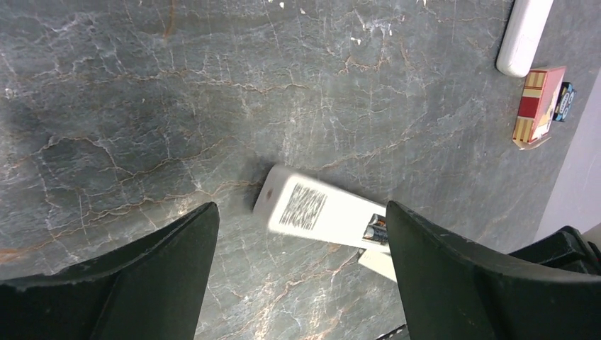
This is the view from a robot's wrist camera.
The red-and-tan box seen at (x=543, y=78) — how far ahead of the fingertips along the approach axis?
about 9.2 inches
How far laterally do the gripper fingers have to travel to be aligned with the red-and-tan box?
11.3 inches to the right
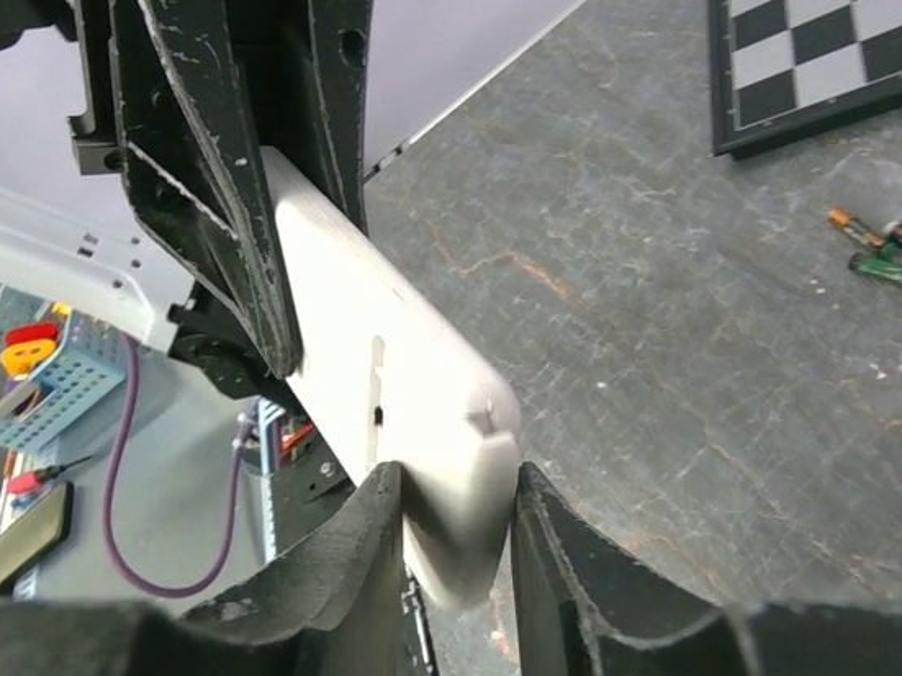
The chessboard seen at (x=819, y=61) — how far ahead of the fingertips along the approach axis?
about 13.4 inches
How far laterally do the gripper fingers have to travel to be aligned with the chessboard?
8.4 inches to the right
